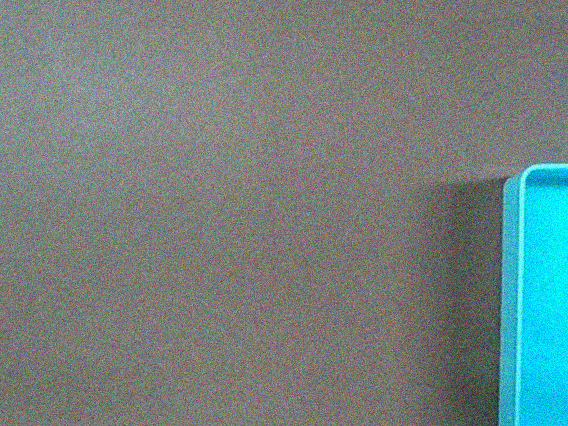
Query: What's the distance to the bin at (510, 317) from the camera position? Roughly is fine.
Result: From the viewpoint of this photo, the bin at (510, 317) is 460 millimeters away.
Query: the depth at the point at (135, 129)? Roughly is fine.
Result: In this image, the depth of the point at (135, 129) is roughly 554 millimeters.
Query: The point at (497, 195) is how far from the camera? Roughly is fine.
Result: The point at (497, 195) has a depth from the camera of 517 millimeters.
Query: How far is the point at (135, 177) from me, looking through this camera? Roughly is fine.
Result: The point at (135, 177) is at a depth of 558 millimeters.
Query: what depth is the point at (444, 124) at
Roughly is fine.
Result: From the viewpoint of this photo, the point at (444, 124) is 515 millimeters away.
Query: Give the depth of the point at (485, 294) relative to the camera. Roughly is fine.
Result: The point at (485, 294) sits 527 millimeters from the camera.
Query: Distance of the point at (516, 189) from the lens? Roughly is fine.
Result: The point at (516, 189) has a depth from the camera of 431 millimeters.
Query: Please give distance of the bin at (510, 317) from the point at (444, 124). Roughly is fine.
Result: The distance from the bin at (510, 317) to the point at (444, 124) is 173 millimeters.
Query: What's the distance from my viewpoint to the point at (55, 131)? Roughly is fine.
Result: The point at (55, 131) lies at roughly 565 millimeters from the camera.
